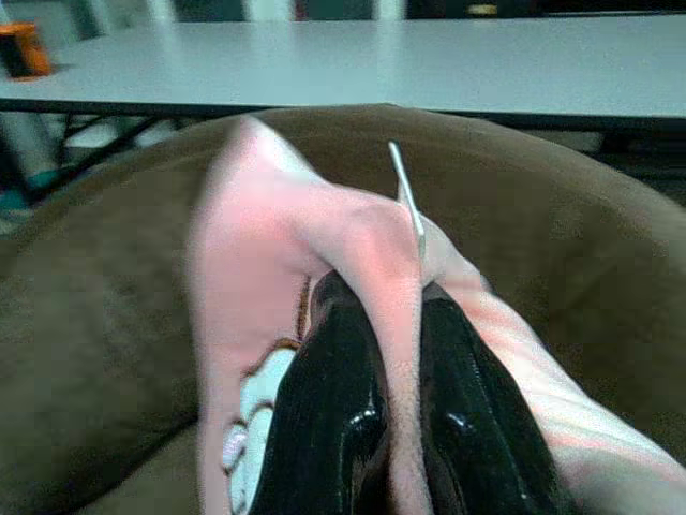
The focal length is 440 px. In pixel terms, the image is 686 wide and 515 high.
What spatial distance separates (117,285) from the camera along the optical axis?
478 mm

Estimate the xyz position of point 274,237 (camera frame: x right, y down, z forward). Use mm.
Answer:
(-20, -4, 122)

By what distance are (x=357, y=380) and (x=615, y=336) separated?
423 millimetres

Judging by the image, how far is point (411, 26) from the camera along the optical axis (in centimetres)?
108.3

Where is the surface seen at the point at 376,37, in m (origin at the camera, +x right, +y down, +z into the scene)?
(0.074, -0.502, 1.004)

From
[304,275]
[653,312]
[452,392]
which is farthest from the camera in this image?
[653,312]

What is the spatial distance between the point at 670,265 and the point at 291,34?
0.951 metres

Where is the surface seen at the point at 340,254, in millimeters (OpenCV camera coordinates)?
(-1, 0, 80)

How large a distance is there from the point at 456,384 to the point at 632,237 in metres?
0.437

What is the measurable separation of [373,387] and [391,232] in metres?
0.027

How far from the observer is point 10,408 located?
0.423 metres

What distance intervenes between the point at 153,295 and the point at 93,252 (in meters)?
0.078

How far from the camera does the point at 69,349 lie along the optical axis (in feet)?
1.485

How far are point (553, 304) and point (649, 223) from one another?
0.379 ft

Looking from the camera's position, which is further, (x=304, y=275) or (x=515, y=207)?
(x=515, y=207)

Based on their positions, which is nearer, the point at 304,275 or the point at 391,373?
the point at 391,373

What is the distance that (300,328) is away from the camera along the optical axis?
0.121 m

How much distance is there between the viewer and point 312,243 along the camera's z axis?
103 mm

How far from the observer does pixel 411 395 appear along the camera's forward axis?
6.5 cm

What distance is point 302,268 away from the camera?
117 millimetres

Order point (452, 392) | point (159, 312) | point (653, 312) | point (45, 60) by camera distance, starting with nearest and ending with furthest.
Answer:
point (452, 392)
point (653, 312)
point (159, 312)
point (45, 60)

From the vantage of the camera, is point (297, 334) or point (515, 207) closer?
point (297, 334)

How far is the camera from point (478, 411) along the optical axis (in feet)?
0.193
